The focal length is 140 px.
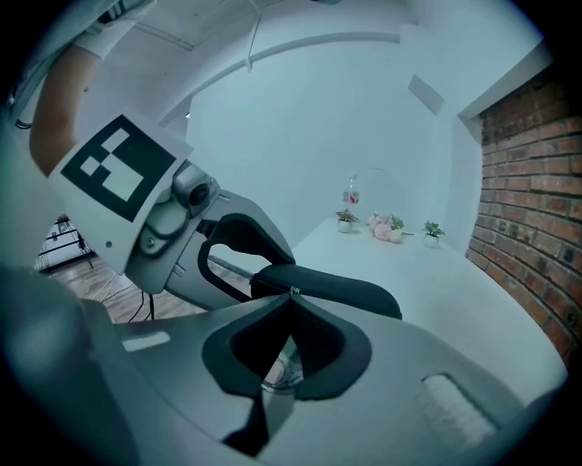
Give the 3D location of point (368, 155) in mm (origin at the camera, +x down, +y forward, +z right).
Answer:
(-397, 650, 431)

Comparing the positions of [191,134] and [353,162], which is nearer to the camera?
[353,162]

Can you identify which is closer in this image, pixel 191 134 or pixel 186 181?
pixel 186 181

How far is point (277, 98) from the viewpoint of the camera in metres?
0.77

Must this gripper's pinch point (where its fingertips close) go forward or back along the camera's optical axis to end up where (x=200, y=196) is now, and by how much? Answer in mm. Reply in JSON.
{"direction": "back", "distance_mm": 19}

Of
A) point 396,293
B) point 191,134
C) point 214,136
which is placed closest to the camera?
point 396,293

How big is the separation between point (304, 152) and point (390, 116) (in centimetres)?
55.5

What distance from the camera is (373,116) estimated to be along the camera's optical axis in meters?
0.58

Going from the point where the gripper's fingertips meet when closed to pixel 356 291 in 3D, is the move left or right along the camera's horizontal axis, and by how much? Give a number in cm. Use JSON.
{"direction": "right", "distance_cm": 6.8}

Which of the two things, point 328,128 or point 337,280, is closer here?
point 337,280

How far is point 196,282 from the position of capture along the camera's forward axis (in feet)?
0.27

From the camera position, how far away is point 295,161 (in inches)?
32.73

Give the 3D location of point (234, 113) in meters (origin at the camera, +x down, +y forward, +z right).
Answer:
(-0.974, 0.931, -0.481)

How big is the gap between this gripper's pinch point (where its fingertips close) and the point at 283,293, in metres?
0.01

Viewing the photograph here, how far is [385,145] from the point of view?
59.8cm

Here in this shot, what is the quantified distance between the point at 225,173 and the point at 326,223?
992 mm

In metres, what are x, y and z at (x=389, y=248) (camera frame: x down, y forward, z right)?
(0.065, 0.359, 0.297)

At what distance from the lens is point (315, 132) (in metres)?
0.74

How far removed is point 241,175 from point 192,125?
1.09m

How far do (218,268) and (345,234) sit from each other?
56.02 inches

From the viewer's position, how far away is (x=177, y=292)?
0.07 metres

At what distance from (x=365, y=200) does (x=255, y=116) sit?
0.98m

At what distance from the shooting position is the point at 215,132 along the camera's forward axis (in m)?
1.06

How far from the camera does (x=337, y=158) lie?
0.72 m

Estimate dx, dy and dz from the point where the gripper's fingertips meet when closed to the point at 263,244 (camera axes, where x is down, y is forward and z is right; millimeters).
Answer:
(-34, 41, -23)

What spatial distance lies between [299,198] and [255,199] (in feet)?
1.16

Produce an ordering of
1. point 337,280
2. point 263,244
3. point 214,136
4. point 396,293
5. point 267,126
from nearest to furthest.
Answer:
point 337,280 → point 263,244 → point 396,293 → point 267,126 → point 214,136
